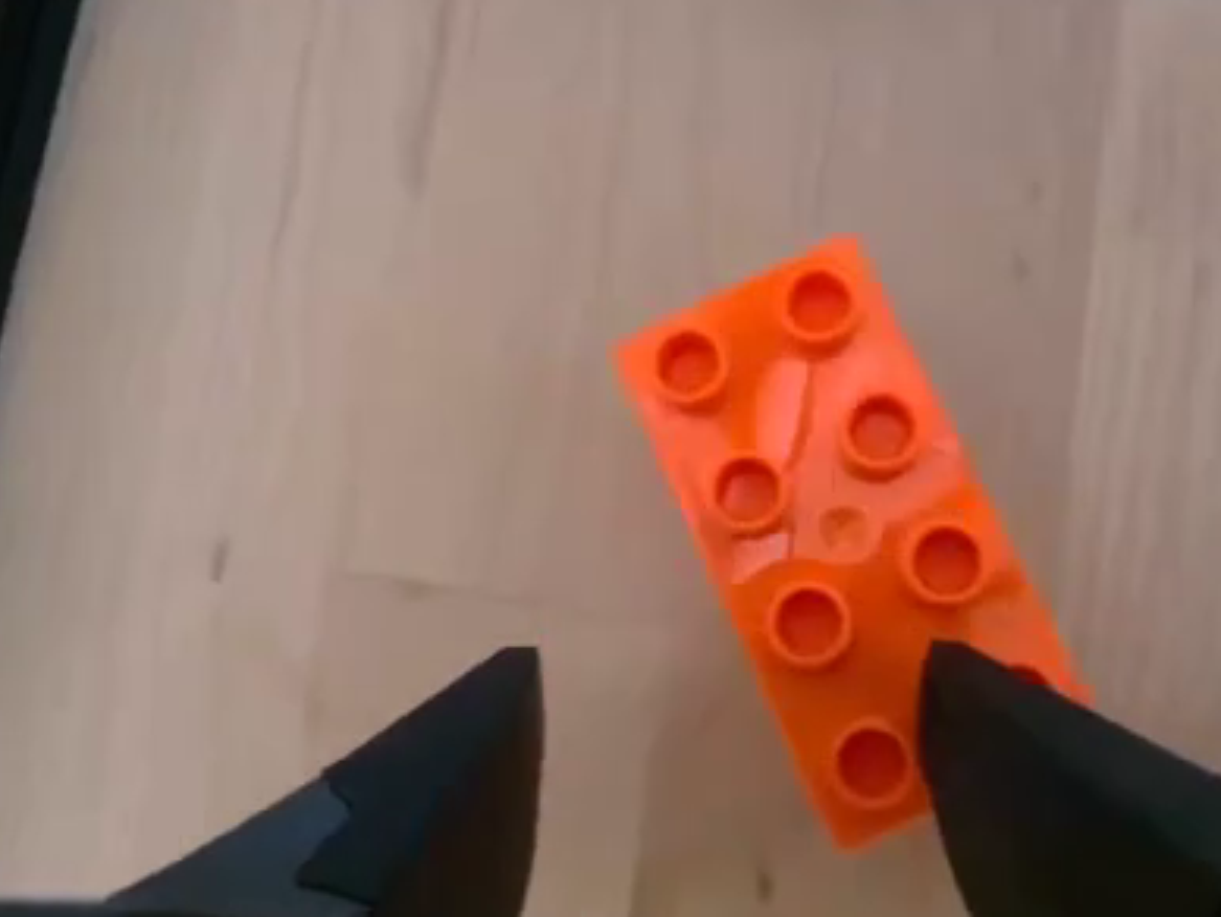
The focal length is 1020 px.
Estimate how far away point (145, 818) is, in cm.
13.9
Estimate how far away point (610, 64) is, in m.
0.143
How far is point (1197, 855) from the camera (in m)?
0.063
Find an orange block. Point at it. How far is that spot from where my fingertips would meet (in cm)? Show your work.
Where the fingertips would meet: pixel (733, 709), depth: about 11.0 cm
Orange block: pixel (858, 544), depth: about 10.8 cm
Forward = object depth - fingertip depth = 10.8 - 11.0 = -0.2 cm
Right of the fingertips: about 1.3 cm
Down from the fingertips: about -1.8 cm
Distance = sqrt(forward^2 + right^2 + down^2) = sqrt((-0.2)^2 + 1.3^2 + (-1.8)^2) = 2.2 cm
